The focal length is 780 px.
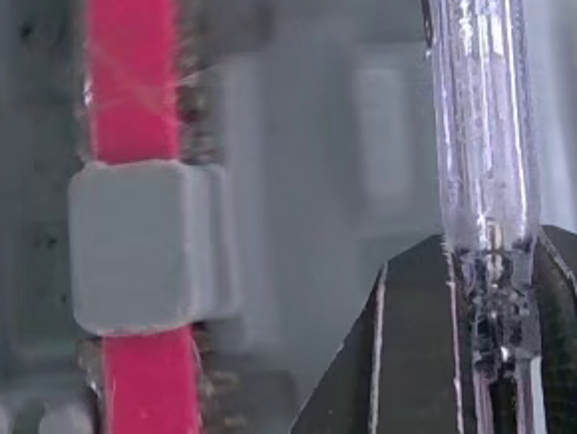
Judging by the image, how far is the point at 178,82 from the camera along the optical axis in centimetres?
14.5

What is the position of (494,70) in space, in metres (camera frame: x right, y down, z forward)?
(0.025, -0.018, 0.093)

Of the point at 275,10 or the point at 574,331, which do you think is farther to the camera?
the point at 275,10

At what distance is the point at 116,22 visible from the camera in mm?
147

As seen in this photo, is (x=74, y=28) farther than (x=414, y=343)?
Yes

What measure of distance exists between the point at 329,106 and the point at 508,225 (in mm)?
70

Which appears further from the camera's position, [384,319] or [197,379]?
[197,379]

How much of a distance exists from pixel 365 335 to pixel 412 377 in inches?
0.44

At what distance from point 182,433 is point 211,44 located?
7.1 cm

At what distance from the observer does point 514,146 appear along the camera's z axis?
9.1 centimetres

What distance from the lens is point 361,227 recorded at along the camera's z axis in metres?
0.150

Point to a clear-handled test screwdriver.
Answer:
[474,72]

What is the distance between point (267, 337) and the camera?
0.487 ft

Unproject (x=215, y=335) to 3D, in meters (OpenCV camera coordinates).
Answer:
(-0.013, 0.022, 0.146)

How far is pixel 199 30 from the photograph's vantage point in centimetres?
14.9

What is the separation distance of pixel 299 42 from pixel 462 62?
0.065m

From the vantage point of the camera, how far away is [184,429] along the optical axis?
0.141 m

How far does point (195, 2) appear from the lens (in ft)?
0.488
